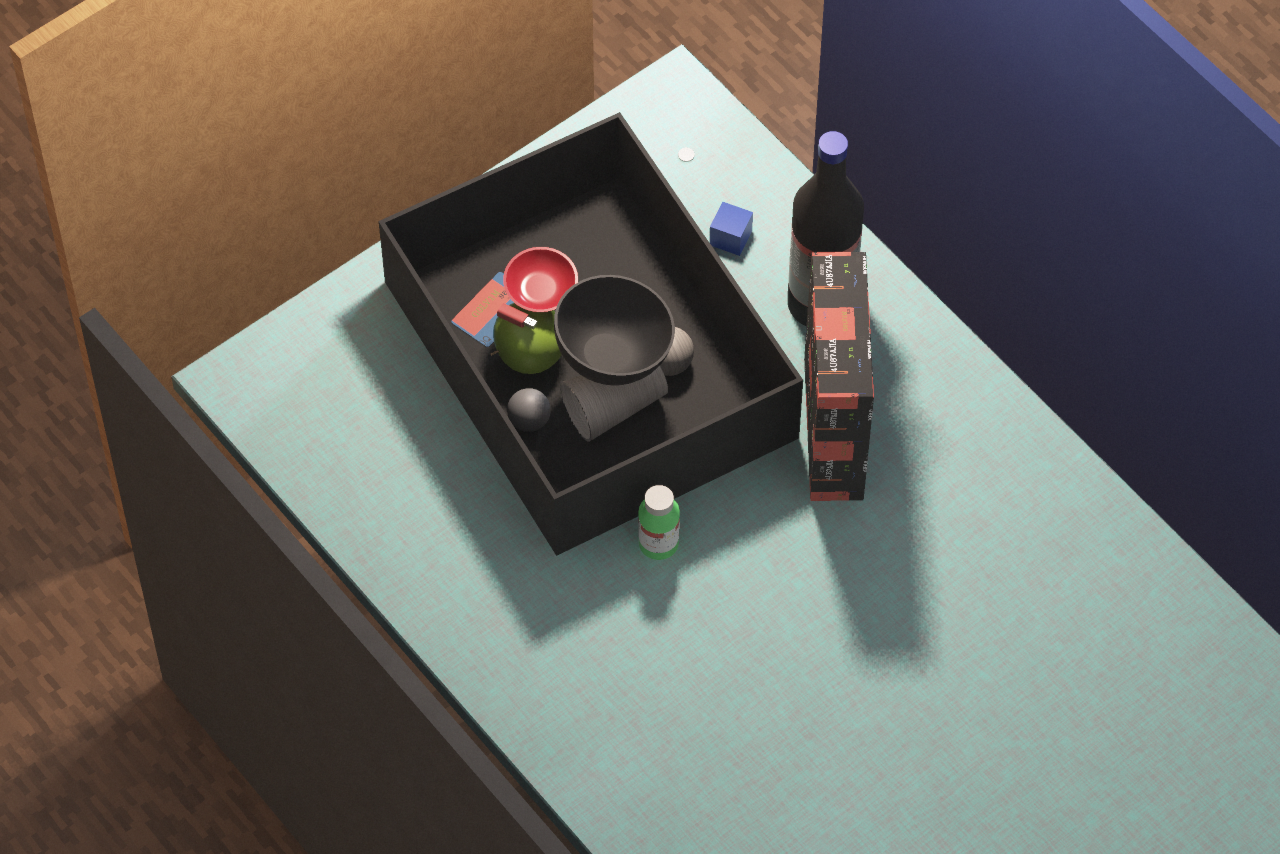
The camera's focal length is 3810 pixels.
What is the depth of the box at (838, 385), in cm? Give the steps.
Physical size ~ 27.4 cm
Edge pixels: (833, 252), (844, 500)
Apparent size = sqrt((844 - 833)**2 + (500 - 252)**2) = 248 px
Depth = focal length * physical size / apparent size = 3810 * 27.4 / 248 = 420.9 cm
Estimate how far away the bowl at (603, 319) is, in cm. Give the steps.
Physical size ~ 12.7 cm
Edge pixels: (571, 287), (654, 370)
Apparent size = sqrt((654 - 571)**2 + (370 - 287)**2) = 117 px
Depth = focal length * physical size / apparent size = 3810 * 12.7 / 117 = 413.6 cm
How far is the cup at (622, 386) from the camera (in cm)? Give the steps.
Physical size ~ 11.7 cm
Edge pixels: (568, 414), (660, 368)
Apparent size = sqrt((660 - 568)**2 + (414 - 368)**2) = 103 px
Depth = focal length * physical size / apparent size = 3810 * 11.7 / 103 = 432.8 cm
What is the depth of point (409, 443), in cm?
413.3
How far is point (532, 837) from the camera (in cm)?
368.3
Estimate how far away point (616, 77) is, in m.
5.171
